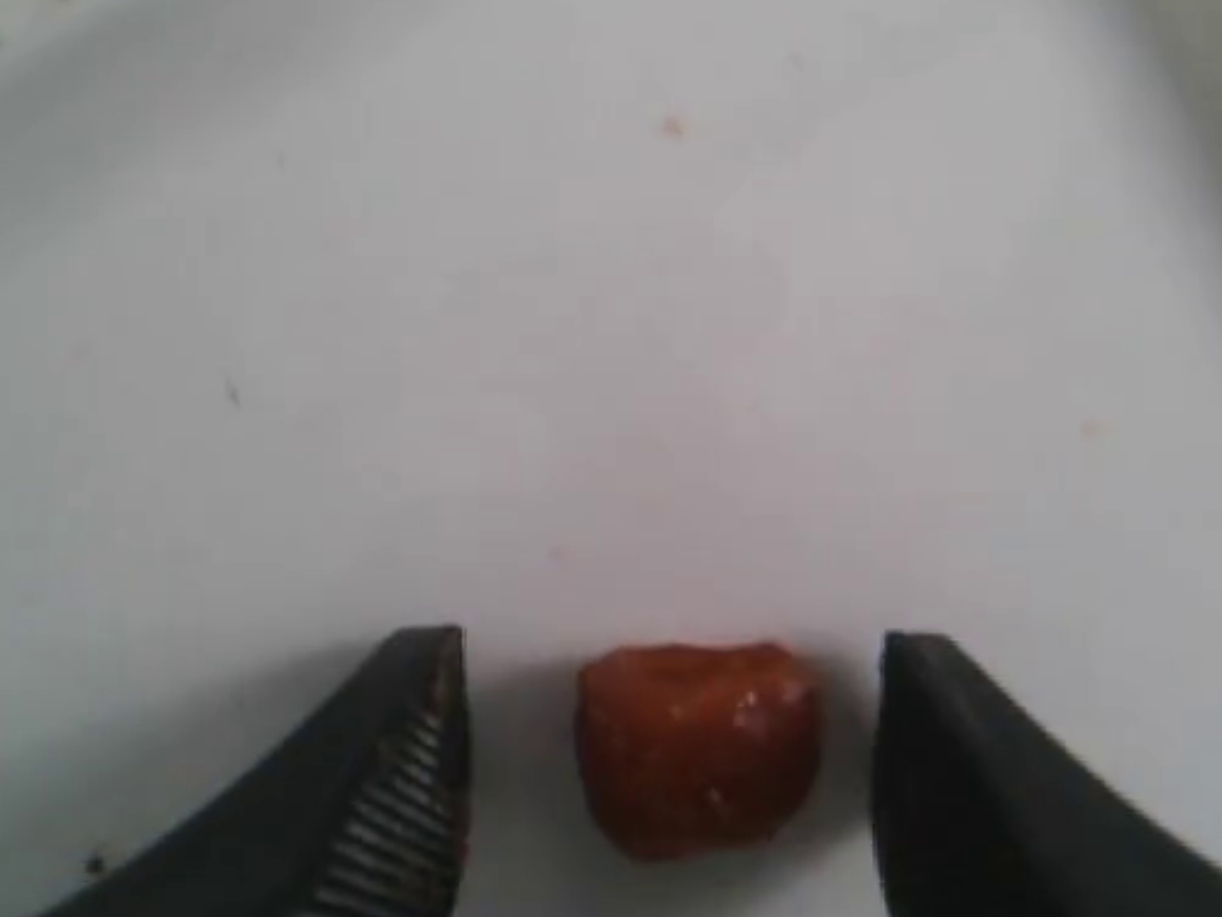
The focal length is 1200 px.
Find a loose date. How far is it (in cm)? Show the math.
Location: (695, 742)
Opposite edges: (578, 754), (822, 748)
Apparent size = sqrt((822 - 578)**2 + (754 - 748)**2) = 244 px
Actual size ~ 2.4 cm
Depth = focal length * actual size / apparent size = 1200 * 2.4 / 244 = 11.8 cm
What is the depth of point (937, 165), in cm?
12.4
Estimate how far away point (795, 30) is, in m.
0.122
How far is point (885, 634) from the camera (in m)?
0.117
